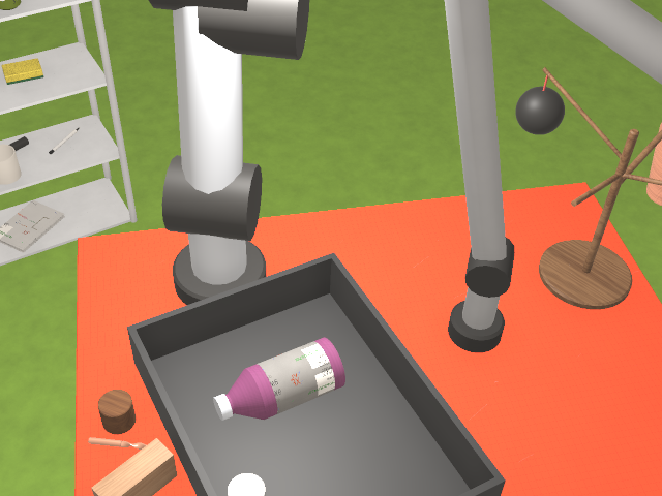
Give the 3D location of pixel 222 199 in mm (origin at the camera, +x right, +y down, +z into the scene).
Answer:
(-137, -61, 1093)

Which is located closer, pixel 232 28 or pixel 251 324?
pixel 232 28

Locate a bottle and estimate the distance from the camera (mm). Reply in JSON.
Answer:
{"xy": [283, 381], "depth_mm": 1055}

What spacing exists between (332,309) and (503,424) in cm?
28.6

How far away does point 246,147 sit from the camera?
9.579 ft

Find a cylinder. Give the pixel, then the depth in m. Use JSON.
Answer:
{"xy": [117, 411], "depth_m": 1.047}

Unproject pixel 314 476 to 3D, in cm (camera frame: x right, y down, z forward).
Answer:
(-1.9, 27.5, 103.4)

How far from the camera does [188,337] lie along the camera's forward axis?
1.156 metres

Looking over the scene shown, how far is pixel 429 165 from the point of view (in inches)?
113.46

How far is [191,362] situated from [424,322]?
32.8 cm

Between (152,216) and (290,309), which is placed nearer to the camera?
(290,309)

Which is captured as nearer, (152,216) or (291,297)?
(291,297)

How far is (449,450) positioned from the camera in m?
1.046

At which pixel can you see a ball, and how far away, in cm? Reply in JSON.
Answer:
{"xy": [540, 111], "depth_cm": 116.4}

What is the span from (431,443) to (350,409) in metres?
0.112

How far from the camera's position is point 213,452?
1.053 metres

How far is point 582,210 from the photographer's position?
1397 millimetres

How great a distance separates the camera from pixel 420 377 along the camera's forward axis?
3.460ft

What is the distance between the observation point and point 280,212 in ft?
8.838

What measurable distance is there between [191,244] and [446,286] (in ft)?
1.233
